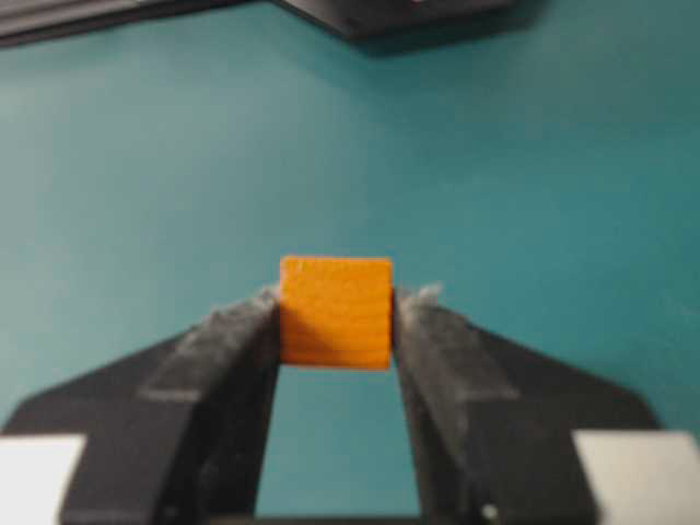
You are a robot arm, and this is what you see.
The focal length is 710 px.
Question: What does the orange block seen at <336, 300> measure across? [centimetres]
Answer: about 2.2 cm

Question: depth from camera for the orange block seen at <336, 300>
[centimetres]
Answer: about 14.3 cm

